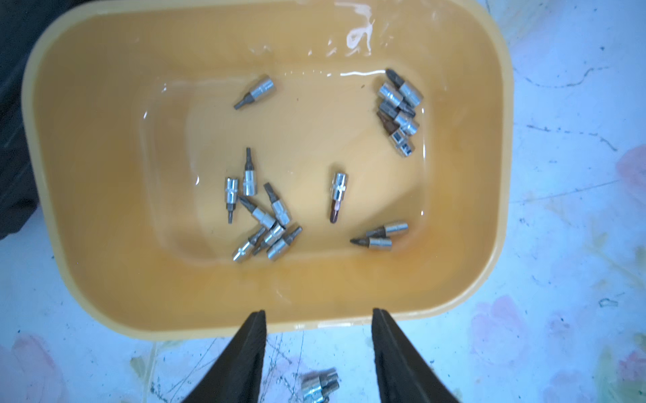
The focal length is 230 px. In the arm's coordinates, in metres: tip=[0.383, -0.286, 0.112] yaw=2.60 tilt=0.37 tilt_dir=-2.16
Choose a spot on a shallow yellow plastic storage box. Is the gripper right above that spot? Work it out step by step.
Shallow yellow plastic storage box: at (140, 73)
Going straight down, the gripper lands at: (317, 250)
Error right in the picture ≈ -0.113 m
Error up in the picture ≈ 0.120 m
Picture right, in the arm's axes = (cos(yaw), sin(yaw)) = (cos(2.60), sin(2.60)) = (-0.857, 0.516)
Picture up, in the arm's axes = (-sin(yaw), cos(yaw)) = (-0.516, -0.857)
Move = error right * picture right + error up * picture up = -0.113 * (-0.857, 0.516) + 0.120 * (-0.516, -0.857) = (0.035, -0.161) m
Goal = tip + move = (0.383, -0.286) + (0.035, -0.161) = (0.418, -0.447) m
Length of the move = sqrt(0.035^2 + (-0.161)^2) = 0.165 m
Lined up (within 0.02 m)? 0.165 >= 0.02, so no
